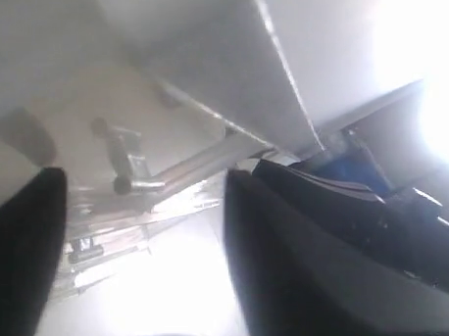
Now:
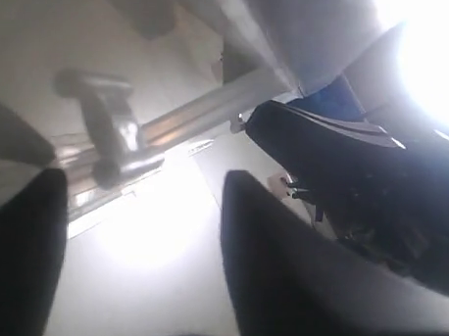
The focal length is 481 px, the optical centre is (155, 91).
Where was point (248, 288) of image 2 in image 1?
on the gripper
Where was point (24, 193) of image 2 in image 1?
on the gripper
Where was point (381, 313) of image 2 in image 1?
on the gripper
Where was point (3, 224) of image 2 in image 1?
on the gripper
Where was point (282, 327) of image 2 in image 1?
on the gripper
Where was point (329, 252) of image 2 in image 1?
on the gripper
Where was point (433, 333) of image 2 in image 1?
on the gripper
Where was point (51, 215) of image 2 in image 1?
on the gripper
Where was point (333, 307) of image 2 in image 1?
on the gripper
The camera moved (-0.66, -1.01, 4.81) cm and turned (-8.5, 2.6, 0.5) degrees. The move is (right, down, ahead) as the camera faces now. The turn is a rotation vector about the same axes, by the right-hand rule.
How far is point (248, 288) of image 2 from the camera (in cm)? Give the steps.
Match in image 1: it moves with the camera, so can't triangulate
Estimated depth ~ 10.9 cm
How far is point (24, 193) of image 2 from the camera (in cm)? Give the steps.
Match in image 1: it moves with the camera, so can't triangulate
Estimated depth ~ 9.8 cm
